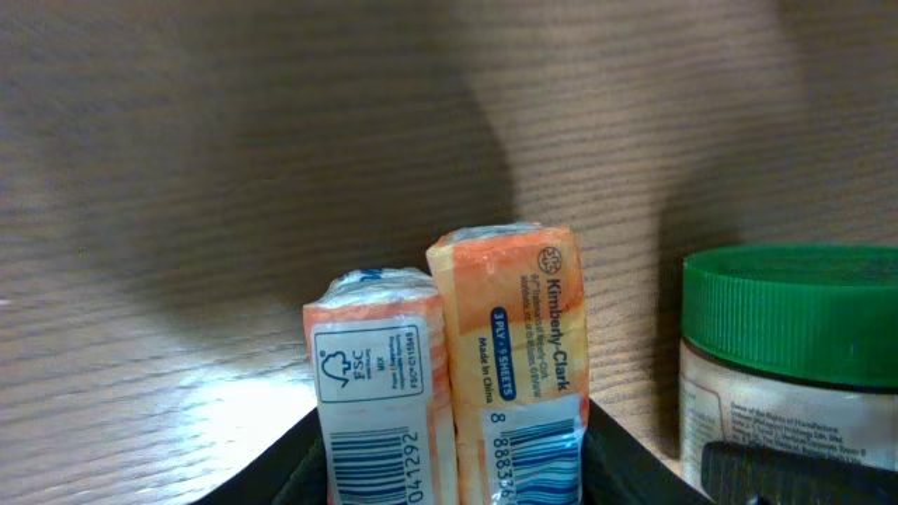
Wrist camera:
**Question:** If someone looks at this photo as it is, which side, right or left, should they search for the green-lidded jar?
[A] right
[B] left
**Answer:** A

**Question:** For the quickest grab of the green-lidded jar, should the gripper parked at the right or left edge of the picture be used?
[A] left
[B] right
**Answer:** B

